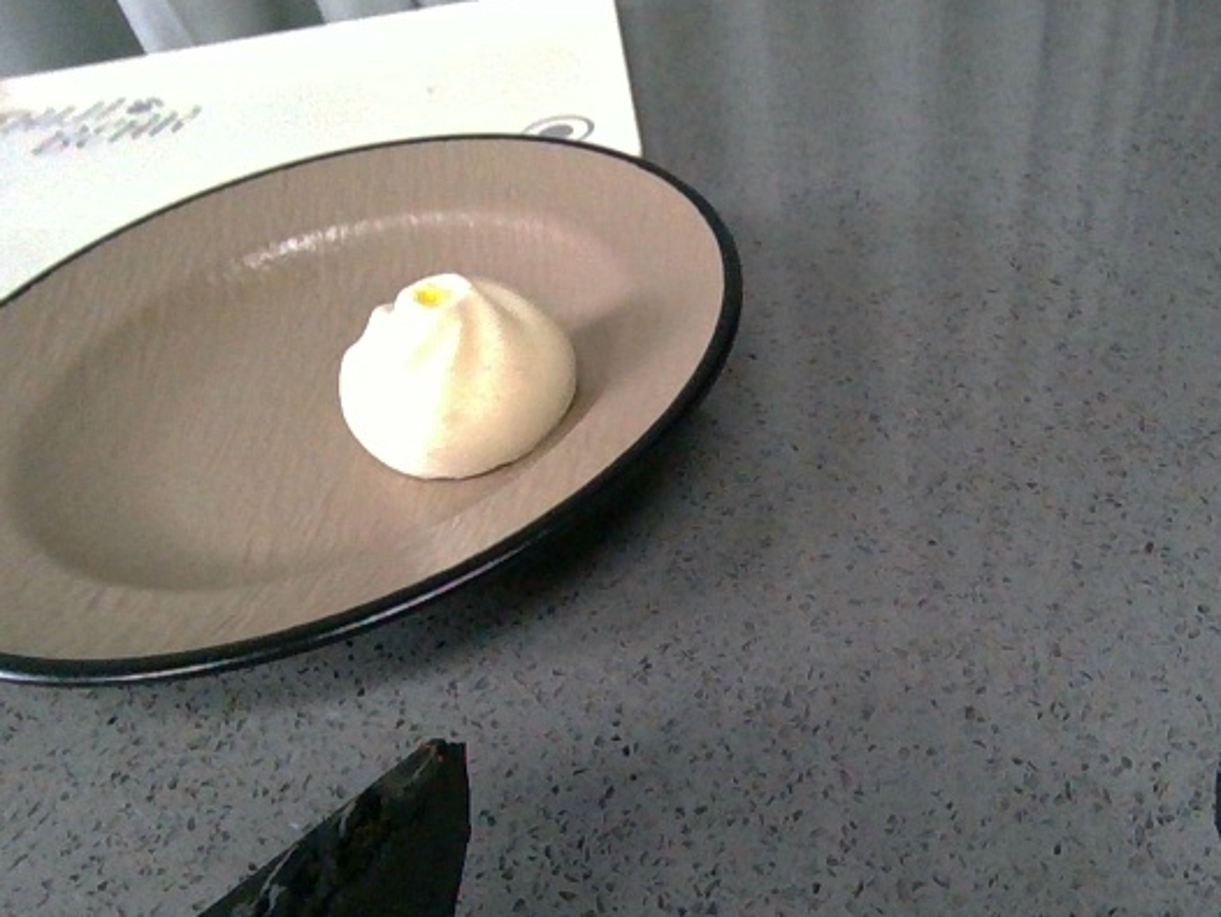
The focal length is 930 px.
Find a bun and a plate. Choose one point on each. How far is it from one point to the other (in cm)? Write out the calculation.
Bun: pixel (458, 379), depth ≈ 21.3 cm
Plate: pixel (142, 528), depth ≈ 23.2 cm
Difference in the image plane ≈ 9.3 cm
Depth difference = 23.2 - 21.3 = 1.9 cm
Total distance = √(difference in the image plane² + depth difference²) = √(9.3² + 1.9²) = 9.5 cm
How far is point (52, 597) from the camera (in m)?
0.192
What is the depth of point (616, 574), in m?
0.237
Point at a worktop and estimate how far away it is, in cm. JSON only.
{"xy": [1045, 458], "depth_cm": 24.9}
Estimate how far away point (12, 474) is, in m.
0.228
